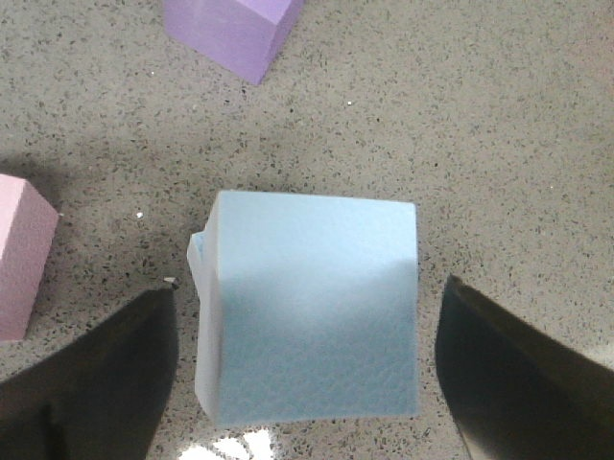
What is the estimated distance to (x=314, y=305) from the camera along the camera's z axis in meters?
0.128

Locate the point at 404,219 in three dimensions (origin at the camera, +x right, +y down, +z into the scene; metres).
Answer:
(0.029, 0.003, 0.141)

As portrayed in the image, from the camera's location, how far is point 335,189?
272mm

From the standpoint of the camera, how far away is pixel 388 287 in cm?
13.4

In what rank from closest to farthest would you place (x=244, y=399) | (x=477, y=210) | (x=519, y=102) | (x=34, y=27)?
1. (x=244, y=399)
2. (x=34, y=27)
3. (x=477, y=210)
4. (x=519, y=102)

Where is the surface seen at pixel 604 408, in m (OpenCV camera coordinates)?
(0.040, 0.027, 0.064)

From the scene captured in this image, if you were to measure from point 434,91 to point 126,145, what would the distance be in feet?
0.630

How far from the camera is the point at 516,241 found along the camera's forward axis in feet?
0.974

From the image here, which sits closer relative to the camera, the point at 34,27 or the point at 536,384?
the point at 536,384

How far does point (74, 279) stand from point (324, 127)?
0.156 meters

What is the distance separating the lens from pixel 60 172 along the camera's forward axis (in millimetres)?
234

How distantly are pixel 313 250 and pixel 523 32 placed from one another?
0.967ft

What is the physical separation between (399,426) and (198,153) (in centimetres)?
18.1

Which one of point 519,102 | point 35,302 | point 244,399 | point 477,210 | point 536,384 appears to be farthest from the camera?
point 519,102

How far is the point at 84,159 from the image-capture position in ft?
0.783

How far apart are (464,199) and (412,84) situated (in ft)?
0.266

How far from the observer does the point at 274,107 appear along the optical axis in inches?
10.78

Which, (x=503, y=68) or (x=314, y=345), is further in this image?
(x=503, y=68)

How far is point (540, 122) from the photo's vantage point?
325 mm

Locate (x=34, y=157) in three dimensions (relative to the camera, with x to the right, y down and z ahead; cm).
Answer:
(-13.4, -2.5, 23.2)

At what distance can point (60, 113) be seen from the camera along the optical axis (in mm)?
241

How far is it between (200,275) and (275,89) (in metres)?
0.136

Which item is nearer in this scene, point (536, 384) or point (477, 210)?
point (536, 384)
